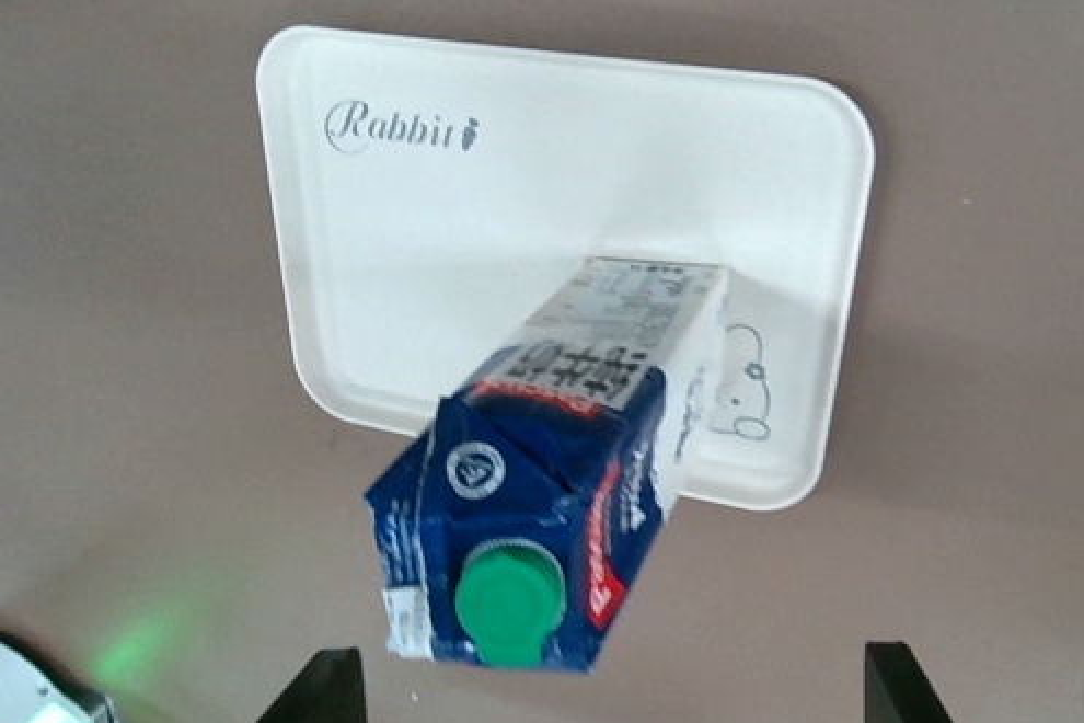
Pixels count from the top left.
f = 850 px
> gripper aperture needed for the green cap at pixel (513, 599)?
3.2 cm
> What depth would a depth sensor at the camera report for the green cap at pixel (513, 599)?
25.2 cm
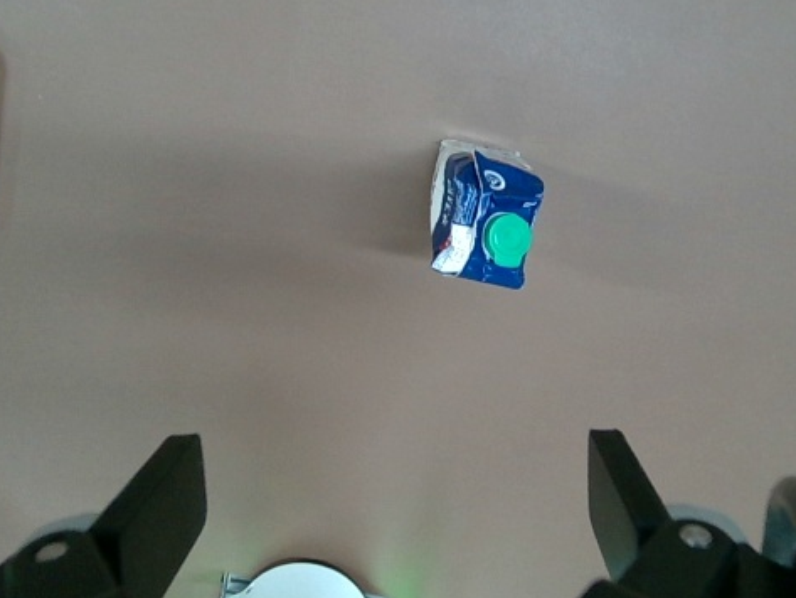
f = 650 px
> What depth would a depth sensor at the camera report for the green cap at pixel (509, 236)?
43.3 cm
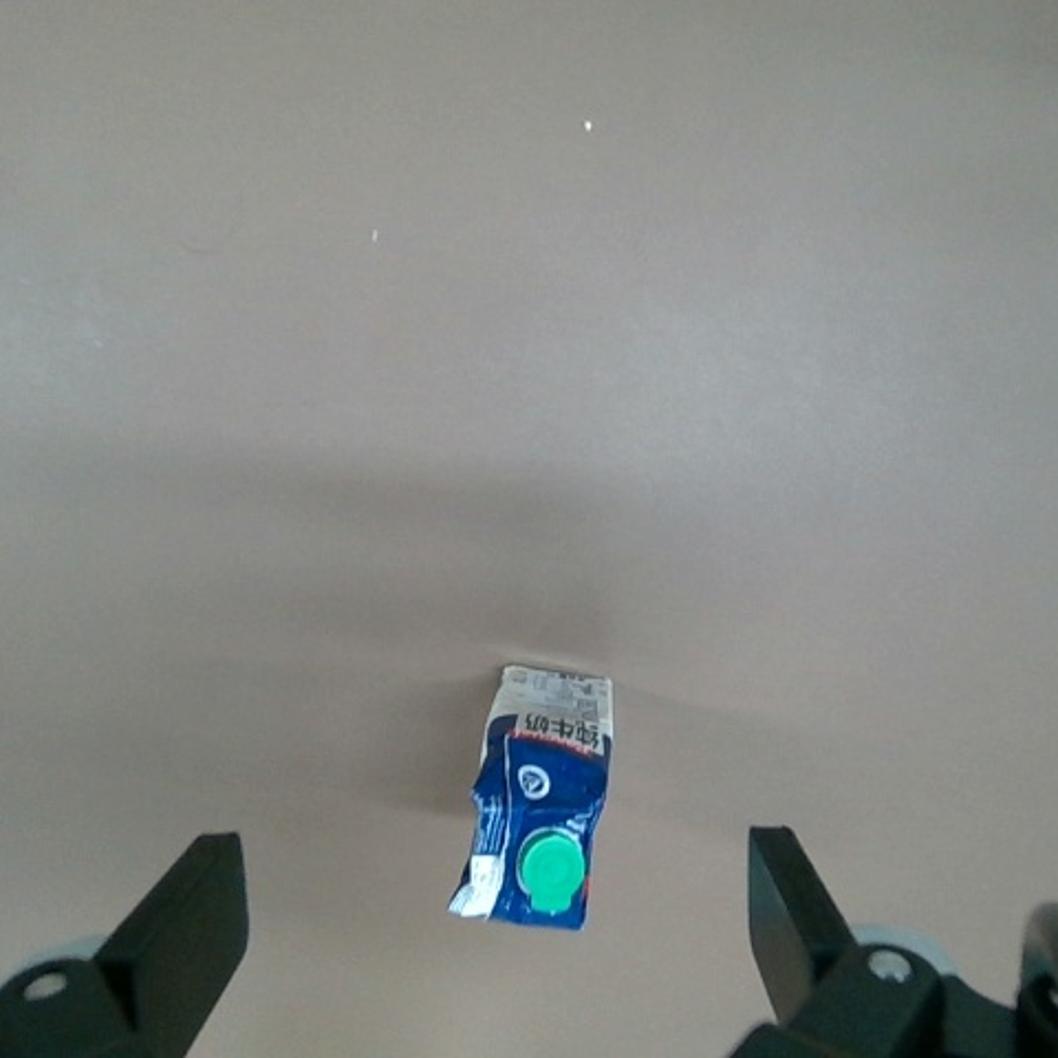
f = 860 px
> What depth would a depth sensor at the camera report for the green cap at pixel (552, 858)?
40.9 cm
